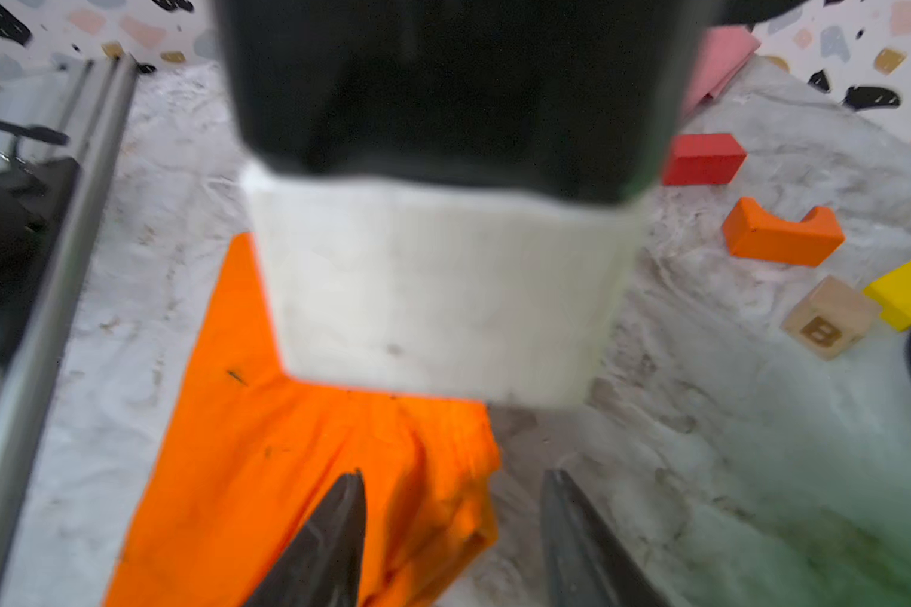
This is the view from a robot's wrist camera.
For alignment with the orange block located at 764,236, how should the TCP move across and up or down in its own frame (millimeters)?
213 mm to the right / 22 mm down
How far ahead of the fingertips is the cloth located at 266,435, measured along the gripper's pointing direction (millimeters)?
94 mm
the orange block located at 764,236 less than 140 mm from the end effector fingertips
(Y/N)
N
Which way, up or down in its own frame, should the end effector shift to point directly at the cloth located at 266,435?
down
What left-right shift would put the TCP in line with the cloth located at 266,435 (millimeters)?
105 mm to the left
